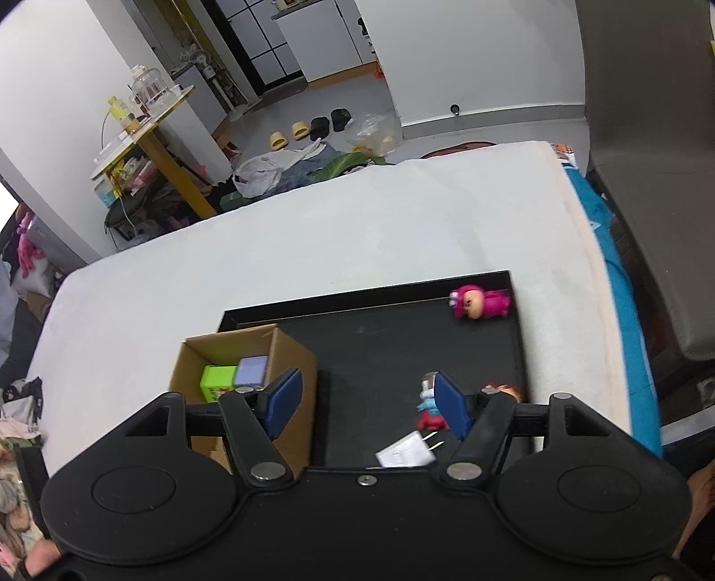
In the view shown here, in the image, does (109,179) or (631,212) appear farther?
(109,179)

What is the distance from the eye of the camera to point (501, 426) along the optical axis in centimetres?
7.3

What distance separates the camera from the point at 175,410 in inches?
2.99

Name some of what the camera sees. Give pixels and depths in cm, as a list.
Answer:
- white card (405, 452): 28.6 cm

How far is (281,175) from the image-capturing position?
1524mm

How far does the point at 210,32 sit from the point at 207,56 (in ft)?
0.860

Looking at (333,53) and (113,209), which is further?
(333,53)

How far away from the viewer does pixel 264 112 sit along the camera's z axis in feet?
7.503

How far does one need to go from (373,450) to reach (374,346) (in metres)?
0.120

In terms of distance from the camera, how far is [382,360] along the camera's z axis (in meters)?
0.370

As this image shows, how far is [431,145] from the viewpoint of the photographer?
1.326 metres

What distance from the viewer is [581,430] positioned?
0.072 meters

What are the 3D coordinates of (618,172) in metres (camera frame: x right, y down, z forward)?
(0.432, -0.217, 0.429)

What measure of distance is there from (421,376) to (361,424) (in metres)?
0.082

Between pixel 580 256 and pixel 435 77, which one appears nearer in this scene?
pixel 580 256

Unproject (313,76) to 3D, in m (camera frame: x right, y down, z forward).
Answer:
(-0.420, -1.687, 2.124)

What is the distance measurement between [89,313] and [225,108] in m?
2.516

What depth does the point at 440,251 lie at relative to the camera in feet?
1.405
